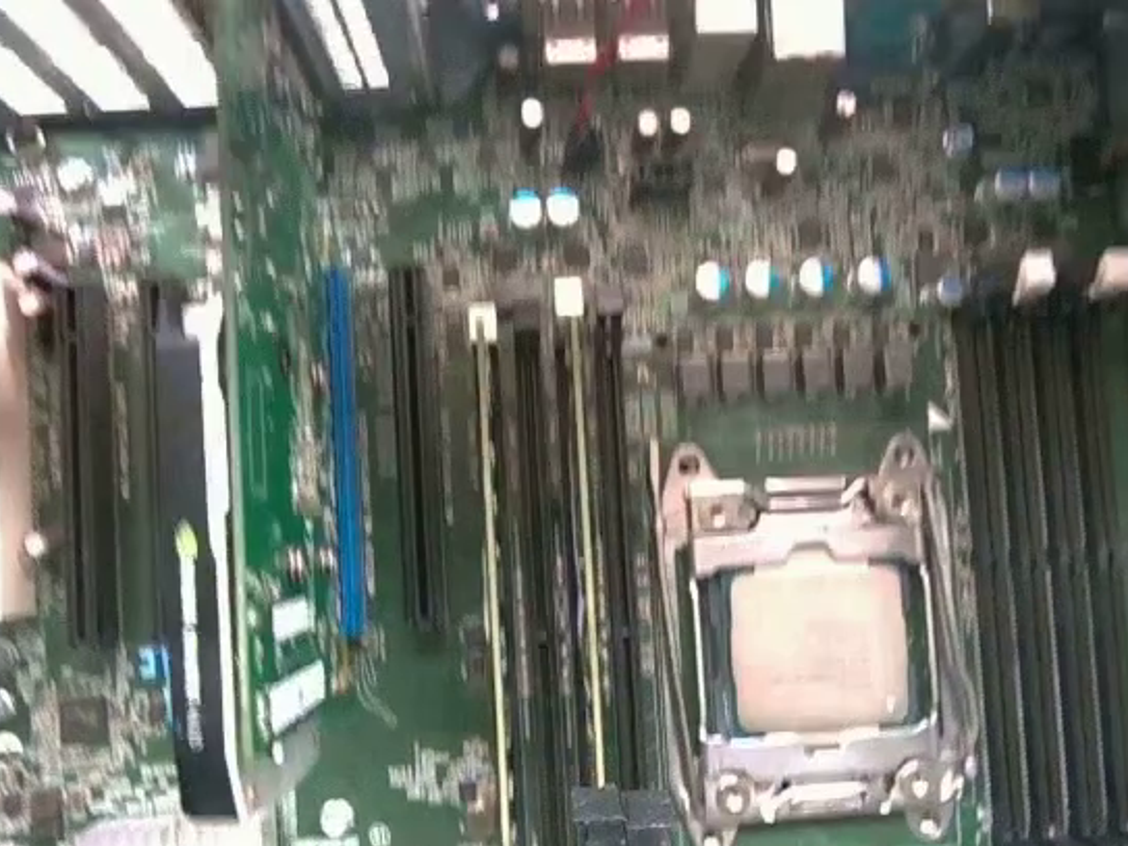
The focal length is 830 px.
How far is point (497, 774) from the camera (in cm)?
20.5
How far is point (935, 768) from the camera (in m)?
0.204
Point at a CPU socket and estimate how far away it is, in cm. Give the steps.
Pixel: (823, 697)
Edge pixels: (802, 476), (830, 815)
Span in the image = √((830 − 802)² + (815 − 476)²) = 340 px
Actual span ≈ 8.5 cm
Distance = focal length × actual span ÷ span in the image = 830 × 8.5 ÷ 340 = 20.8 cm
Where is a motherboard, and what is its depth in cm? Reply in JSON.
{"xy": [638, 416], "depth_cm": 21.0}
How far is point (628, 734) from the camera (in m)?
0.205
